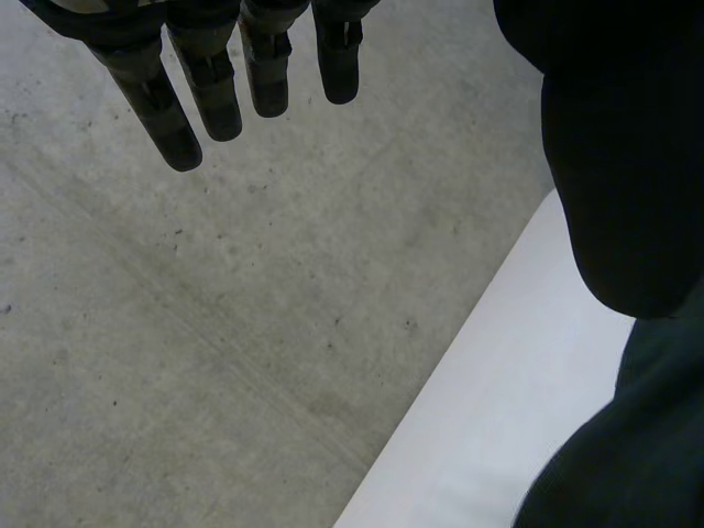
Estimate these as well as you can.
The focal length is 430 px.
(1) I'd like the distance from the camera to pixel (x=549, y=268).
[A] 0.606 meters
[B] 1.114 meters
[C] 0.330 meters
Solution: A
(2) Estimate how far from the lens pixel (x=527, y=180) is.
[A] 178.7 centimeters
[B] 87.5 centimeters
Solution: B
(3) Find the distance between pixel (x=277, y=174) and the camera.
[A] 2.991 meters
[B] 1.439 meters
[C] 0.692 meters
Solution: C
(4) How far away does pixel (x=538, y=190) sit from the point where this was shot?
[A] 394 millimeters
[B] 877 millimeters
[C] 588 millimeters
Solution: B
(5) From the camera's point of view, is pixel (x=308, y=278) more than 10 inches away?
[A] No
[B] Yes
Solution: B
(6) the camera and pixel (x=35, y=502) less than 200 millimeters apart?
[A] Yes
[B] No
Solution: B
